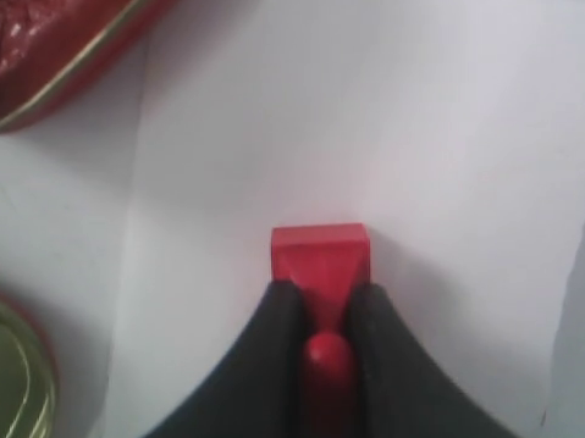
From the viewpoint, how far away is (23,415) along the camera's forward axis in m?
0.152

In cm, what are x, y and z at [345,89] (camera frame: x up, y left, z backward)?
(3.1, -1.3, -14.2)

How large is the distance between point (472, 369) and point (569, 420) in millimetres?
30

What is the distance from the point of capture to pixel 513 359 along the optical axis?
0.507 ft

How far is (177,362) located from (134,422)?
1.9 centimetres

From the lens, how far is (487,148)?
5.69 inches

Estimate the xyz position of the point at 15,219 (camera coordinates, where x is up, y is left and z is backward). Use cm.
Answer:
(0.0, 6.5, -14.7)

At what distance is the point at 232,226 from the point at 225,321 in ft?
0.079

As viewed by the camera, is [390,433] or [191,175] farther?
[191,175]

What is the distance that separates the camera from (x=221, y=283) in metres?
0.150

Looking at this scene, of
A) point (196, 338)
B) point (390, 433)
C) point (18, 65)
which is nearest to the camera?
point (390, 433)

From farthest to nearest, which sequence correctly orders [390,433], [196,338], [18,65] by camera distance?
[196,338] > [18,65] > [390,433]

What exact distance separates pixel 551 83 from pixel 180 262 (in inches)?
3.93

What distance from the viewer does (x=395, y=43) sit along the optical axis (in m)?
0.140

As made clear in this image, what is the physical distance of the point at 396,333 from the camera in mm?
95

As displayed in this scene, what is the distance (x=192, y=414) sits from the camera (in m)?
0.081

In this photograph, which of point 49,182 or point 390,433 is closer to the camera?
point 390,433

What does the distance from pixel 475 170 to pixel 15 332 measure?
0.117 metres

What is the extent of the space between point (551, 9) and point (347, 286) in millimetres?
84

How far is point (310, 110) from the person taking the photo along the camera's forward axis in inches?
5.62

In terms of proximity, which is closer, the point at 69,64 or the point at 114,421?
the point at 69,64

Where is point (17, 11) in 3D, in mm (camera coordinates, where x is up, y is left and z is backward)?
(44, 58, -129)

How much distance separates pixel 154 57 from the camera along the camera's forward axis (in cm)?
14.0
